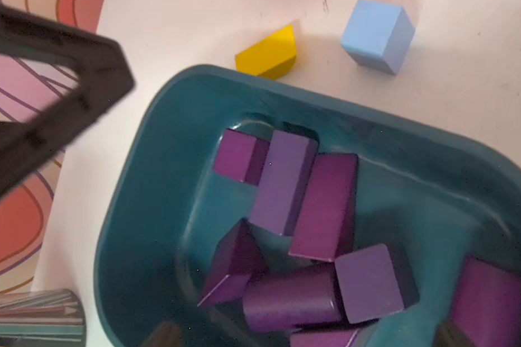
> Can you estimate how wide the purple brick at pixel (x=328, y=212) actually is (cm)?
3.1 centimeters
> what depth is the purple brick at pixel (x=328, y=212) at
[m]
0.221 meters
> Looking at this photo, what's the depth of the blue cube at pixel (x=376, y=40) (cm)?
22.1 centimeters
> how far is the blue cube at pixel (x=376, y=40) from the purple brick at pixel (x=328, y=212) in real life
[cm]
9.9 centimeters
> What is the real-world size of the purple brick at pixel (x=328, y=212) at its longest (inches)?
2.4 inches
